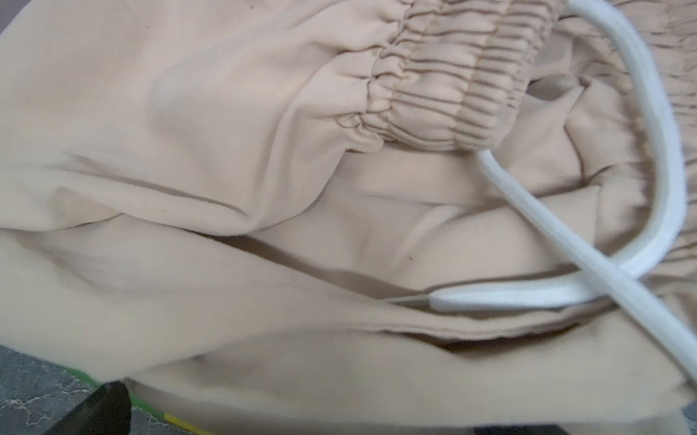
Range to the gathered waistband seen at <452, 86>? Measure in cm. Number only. 8
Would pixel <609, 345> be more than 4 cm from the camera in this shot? yep
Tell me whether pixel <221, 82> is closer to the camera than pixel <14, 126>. yep
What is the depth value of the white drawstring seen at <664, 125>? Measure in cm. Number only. 8
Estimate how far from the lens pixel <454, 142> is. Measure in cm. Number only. 9
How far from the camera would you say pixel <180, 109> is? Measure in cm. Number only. 10
